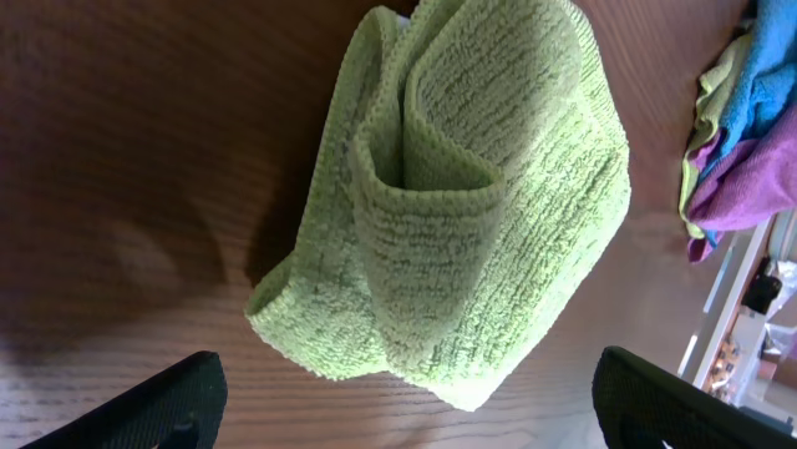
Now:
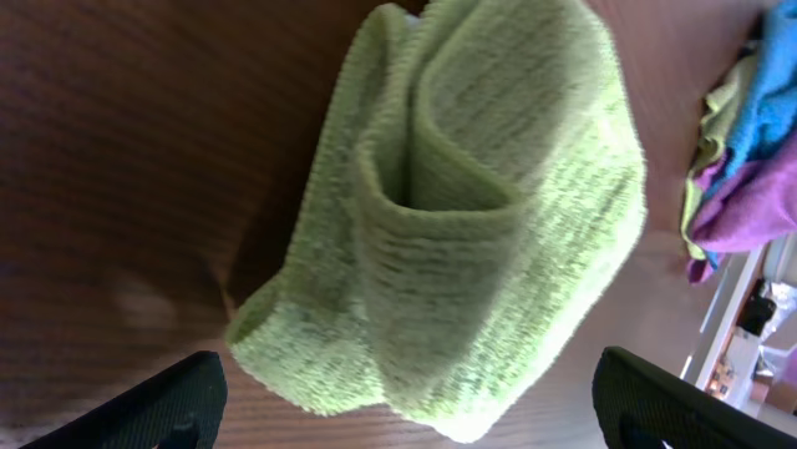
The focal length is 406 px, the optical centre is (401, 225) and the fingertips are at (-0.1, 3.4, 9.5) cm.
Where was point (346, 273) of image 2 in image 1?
[350, 251]
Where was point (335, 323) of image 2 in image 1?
[341, 296]
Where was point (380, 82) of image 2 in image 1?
[375, 79]
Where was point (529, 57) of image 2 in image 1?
[511, 51]
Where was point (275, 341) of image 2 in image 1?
[289, 311]
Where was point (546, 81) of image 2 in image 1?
[526, 72]
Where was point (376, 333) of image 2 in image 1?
[377, 302]
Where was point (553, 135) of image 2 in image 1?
[535, 121]
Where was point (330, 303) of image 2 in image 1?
[336, 278]
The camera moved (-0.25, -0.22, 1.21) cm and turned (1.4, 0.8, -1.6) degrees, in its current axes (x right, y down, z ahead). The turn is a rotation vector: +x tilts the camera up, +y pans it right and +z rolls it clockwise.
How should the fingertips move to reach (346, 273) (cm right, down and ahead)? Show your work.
Match in image 1: (350, 251)
Lens distortion: small
Without the rotation = (350, 251) rotated by (-1.4, -0.8, 1.6) degrees = (343, 260)
Disparity in y = 260 - 273 = -13 px
Pixels from centre = 260 - 225 = 35 px
Depth = (focal length * move down - pixels from centre * move ahead) / disparity = (406 * (-0.22) - 35 * 1.21) / (-13) = (-89.32 - 42.35) / (-13) = -131.67 / (-13) = 10.1 cm
Right of the camera = (x - centre x) * depth / focal length = (346 - 401) * 10.1 / 406 = -1.4 cm
Down from the camera = (y - centre y) * depth / focal length = (273 - 225) * 10.1 / 406 = 1.2 cm
Offset = (right, down, depth) - fingertips = (-1.4, 1.2, 10.1) - (-0.1, 3.4, 9.5) = (-1.3, -2.2, 0.6) cm
Between the fingers? no
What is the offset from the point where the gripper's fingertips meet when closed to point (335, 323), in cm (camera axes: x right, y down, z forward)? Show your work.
Match in image 1: (341, 296)
Lens distortion: small
Without the rotation = (341, 296) rotated by (-1.4, -0.8, 1.6) degrees = (333, 305)
Disparity in y = 305 - 323 = -18 px
Pixels from centre = 305 - 225 = 80 px
Depth = (focal length * move down - pixels from centre * move ahead) / disparity = (406 * (-0.22) - 80 * 1.21) / (-18) = (-89.32 - 96.8) / (-18) = -186.12 / (-18) = 10.3 cm
Right of the camera = (x - centre x) * depth / focal length = (335 - 401) * 10.3 / 406 = -1.7 cm
Down from the camera = (y - centre y) * depth / focal length = (323 - 225) * 10.3 / 406 = 2.5 cm
Offset = (right, down, depth) - fingertips = (-1.7, 2.5, 10.3) - (-0.1, 3.4, 9.5) = (-1.6, -0.9, 0.8) cm
Between the fingers? maybe
